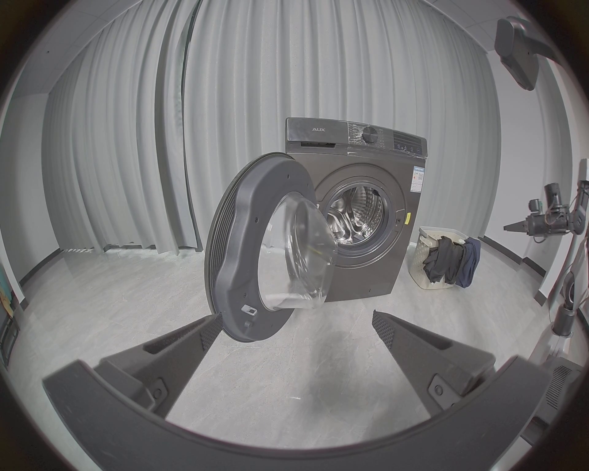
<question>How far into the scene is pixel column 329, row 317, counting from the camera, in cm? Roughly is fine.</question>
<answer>around 72 cm</answer>
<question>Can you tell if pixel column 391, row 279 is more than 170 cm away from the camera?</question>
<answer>no</answer>
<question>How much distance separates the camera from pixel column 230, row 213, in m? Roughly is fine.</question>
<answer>around 0.22 m</answer>
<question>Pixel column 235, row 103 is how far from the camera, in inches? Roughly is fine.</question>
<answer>around 33 in</answer>
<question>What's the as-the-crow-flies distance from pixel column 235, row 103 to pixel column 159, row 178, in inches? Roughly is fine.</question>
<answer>around 28 in</answer>
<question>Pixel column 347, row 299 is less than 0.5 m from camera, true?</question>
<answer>no</answer>
